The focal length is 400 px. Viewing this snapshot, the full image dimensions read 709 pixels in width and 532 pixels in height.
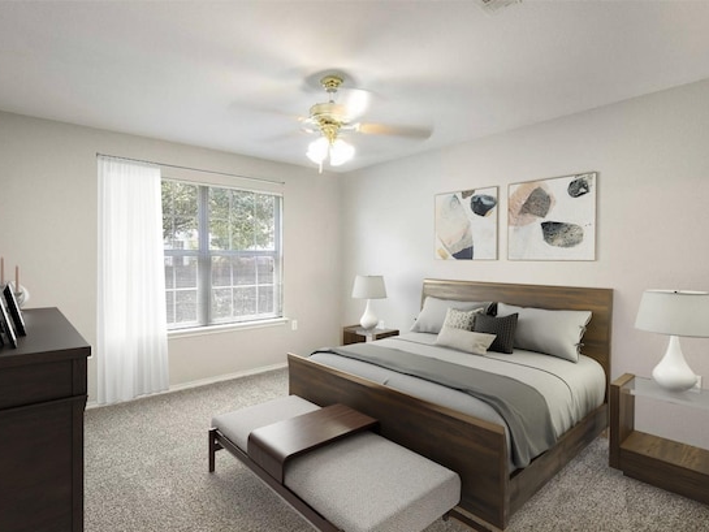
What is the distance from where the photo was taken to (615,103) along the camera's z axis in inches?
124

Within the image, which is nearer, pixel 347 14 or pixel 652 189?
pixel 347 14

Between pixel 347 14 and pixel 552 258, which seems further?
pixel 552 258

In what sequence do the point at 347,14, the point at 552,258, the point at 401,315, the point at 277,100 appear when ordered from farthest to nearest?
the point at 401,315
the point at 552,258
the point at 277,100
the point at 347,14

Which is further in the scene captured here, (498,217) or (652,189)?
(498,217)

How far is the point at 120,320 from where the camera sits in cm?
367

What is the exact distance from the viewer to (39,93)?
2772mm

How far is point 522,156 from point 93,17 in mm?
3319

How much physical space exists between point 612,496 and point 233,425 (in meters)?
2.22

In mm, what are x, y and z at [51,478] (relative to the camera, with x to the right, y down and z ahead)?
(-936, 654, 1206)

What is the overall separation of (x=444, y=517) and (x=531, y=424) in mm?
667

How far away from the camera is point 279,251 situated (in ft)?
16.2

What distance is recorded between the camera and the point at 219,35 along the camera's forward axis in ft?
6.91

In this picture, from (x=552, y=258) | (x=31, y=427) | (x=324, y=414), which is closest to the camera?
(x=31, y=427)

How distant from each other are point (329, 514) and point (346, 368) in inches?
49.3

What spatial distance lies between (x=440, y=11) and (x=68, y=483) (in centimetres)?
241

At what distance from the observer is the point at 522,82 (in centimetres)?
275

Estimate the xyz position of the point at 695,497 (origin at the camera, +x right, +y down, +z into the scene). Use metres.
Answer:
(1.89, 1.29, 2.34)

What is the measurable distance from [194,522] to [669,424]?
10.6ft

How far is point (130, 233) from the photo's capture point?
3724 millimetres

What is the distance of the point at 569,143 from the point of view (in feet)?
11.2

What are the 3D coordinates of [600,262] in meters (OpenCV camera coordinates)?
(1.93, -0.03, 3.27)

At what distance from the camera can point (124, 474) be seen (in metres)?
2.49
